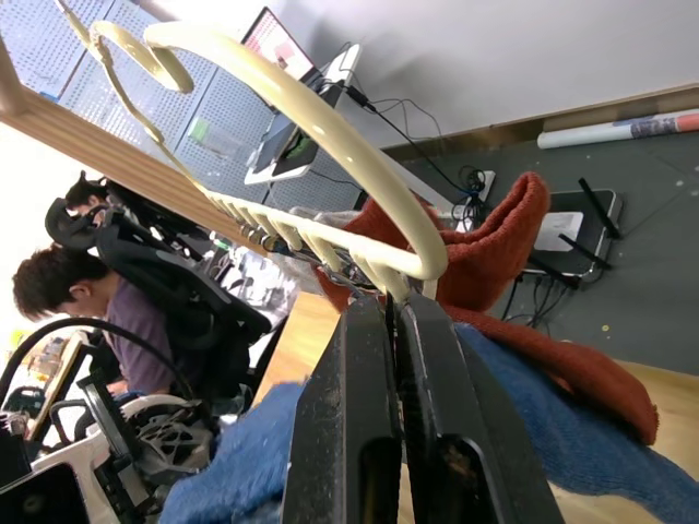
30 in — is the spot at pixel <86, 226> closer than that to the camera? No
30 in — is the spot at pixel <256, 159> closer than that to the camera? No
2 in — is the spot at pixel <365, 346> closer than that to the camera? No
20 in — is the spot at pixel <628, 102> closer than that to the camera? No
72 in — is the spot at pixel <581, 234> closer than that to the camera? Yes
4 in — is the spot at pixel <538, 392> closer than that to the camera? No
